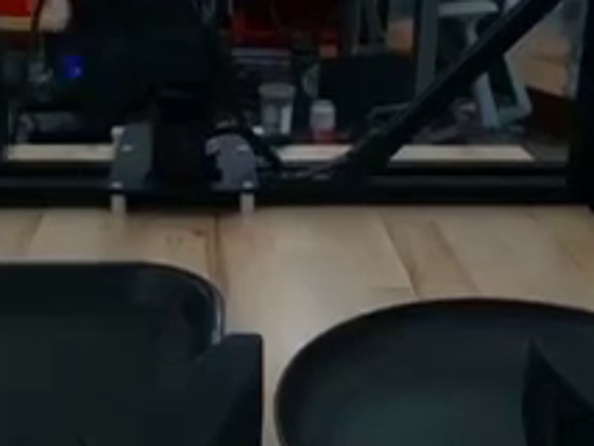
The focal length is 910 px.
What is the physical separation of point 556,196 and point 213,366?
0.749 meters

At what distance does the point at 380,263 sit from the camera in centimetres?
67.2

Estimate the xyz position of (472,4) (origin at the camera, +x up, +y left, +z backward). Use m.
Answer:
(0.592, -0.477, -2.437)

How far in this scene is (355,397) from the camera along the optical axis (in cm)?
47.7

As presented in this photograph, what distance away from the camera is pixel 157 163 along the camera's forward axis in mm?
772

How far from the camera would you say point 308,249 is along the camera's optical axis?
692 millimetres

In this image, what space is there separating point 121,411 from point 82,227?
27.6 centimetres

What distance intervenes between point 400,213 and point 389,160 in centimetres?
5.0

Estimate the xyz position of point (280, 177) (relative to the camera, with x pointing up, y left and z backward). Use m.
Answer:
(0.039, 0.014, -0.783)

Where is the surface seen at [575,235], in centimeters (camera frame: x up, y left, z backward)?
(-1.1, -22.9, -73.2)

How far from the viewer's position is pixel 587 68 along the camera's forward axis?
0.756 m

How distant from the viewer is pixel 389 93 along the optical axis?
2.663 meters

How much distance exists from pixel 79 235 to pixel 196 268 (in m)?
0.110

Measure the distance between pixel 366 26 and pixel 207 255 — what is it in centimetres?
239.9

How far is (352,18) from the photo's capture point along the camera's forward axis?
290.4 cm

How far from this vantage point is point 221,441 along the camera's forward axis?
0.258 ft

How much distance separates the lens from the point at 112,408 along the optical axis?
47.6 centimetres

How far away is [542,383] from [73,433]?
1.281 ft
